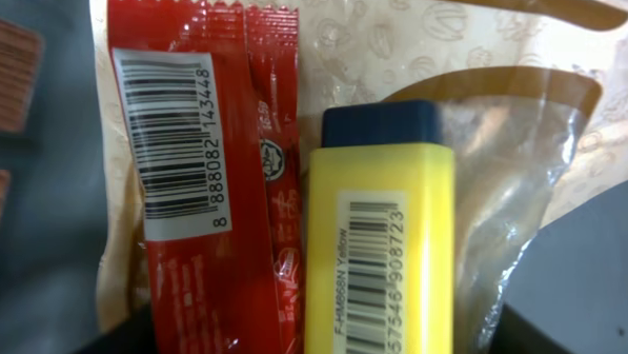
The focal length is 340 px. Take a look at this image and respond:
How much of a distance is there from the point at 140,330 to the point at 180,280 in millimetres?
15

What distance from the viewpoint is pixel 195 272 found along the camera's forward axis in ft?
0.202

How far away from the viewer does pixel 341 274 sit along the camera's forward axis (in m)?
0.062

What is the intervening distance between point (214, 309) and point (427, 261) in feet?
0.129

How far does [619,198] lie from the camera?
0.095 metres

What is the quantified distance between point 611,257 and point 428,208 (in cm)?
7.6

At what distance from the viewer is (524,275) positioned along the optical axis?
98mm

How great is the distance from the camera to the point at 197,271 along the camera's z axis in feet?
0.203

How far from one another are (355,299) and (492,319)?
0.081 feet

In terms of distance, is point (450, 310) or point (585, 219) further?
point (585, 219)

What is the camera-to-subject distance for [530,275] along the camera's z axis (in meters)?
0.098

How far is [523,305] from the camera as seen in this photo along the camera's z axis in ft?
0.320

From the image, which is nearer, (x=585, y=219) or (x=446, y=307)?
(x=446, y=307)

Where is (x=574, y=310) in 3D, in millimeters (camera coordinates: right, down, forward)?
(75, 38, 97)

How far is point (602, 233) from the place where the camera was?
96 mm

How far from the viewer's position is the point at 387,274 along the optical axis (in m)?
0.060

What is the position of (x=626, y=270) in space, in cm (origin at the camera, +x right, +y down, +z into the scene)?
(8.9, 2.7, 9.6)

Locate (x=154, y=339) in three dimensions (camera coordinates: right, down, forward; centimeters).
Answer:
(-3.1, 3.2, 6.6)
